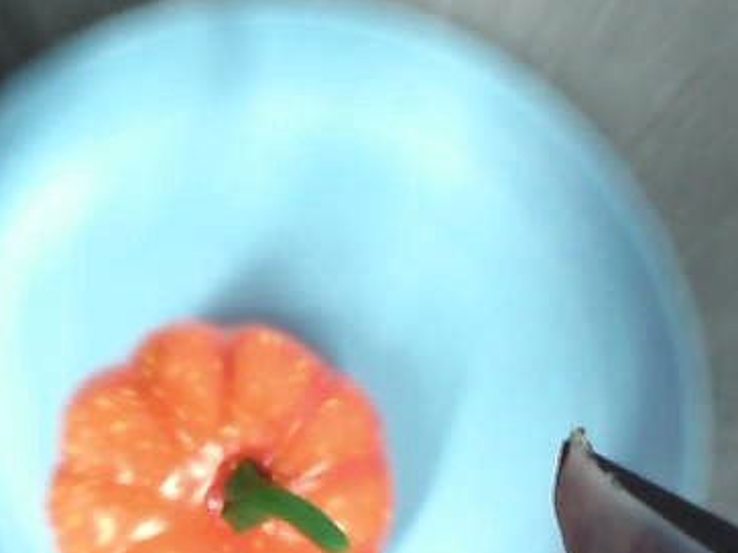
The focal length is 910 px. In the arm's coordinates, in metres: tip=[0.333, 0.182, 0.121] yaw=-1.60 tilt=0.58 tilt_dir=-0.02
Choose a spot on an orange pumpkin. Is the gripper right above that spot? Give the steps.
Orange pumpkin: at (220, 505)
Where the gripper would land: (238, 469)
Offset right in the picture ≈ -0.003 m
Offset up in the picture ≈ -0.007 m
Picture right, in the arm's axes = (cos(yaw), sin(yaw)) = (cos(-1.60), sin(-1.60)) = (-0.029, -1.000)
Picture up, in the arm's axes = (-sin(yaw), cos(yaw)) = (1.000, -0.029)
Move = offset right × picture right + offset up × picture up = -0.003 × (-0.029, -1.000) + (-0.007) × (1.000, -0.029) = (-0.007, 0.003) m
Target = tip + move = (0.333, 0.182) + (-0.007, 0.003) = (0.326, 0.185) m
Distance to move = √((-0.007)² + 0.003²) = 0.008 m
Lined up (within 0.02 m)? 0.008 < 0.02, so yes
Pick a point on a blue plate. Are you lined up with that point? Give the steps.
Blue plate: at (326, 167)
Where the gripper would land: (238, 469)
Offset right in the picture ≈ 0.024 m
Offset up in the picture ≈ 0.082 m
Picture right, in the arm's axes = (cos(yaw), sin(yaw)) = (cos(-1.60), sin(-1.60)) = (-0.029, -1.000)
Picture up, in the arm's axes = (-sin(yaw), cos(yaw)) = (1.000, -0.029)
Move = offset right × picture right + offset up × picture up = 0.024 × (-0.029, -1.000) + 0.082 × (1.000, -0.029) = (0.081, -0.026) m
Target = tip + move = (0.333, 0.182) + (0.081, -0.026) = (0.414, 0.156) m
Distance to move = √(0.081² + (-0.026)²) = 0.085 m
Lined up (within 0.02 m)? 0.085 ≥ 0.02, so no
